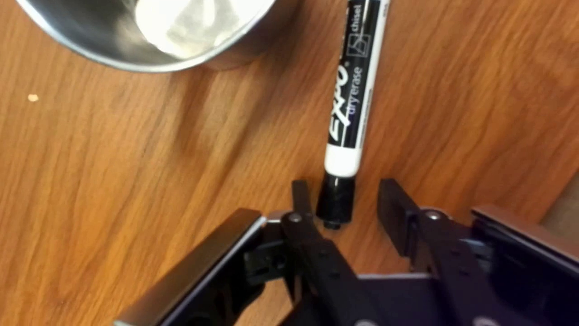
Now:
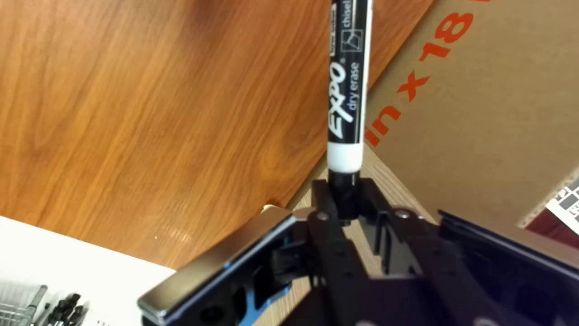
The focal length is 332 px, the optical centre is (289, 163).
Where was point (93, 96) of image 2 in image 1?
[129, 228]
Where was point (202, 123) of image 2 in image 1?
hidden
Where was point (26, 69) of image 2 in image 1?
[56, 198]
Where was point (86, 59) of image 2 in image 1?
[122, 182]
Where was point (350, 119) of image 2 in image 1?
moved
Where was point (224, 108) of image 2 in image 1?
hidden
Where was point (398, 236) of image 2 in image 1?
on the gripper
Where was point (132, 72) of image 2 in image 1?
[178, 195]
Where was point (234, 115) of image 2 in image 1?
hidden
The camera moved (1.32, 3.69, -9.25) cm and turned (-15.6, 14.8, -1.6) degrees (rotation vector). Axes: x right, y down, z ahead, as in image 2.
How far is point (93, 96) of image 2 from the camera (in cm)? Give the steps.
Same point in image 1: (129, 228)
Lens distortion: small
Corrected for the turn = (129, 228) rotated by (15.6, -14.8, 1.6) degrees = (8, 133)
Disparity in x = 8 − 93 = -85 px
Pixels from centre = 8 − 289 = -281 px
Depth = (focal length × move right − pixels from centre × move ahead) / disparity = (332 × 1.32 − (-281) × (-9.25)) / (-85) = (438.24 − 2599.25) / (-85) = -2161.01 / (-85) = 25.4 cm
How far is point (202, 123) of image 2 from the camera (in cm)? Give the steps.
Same point in image 1: hidden, so can't triangulate
Depth by eye ≈ 27.4 cm
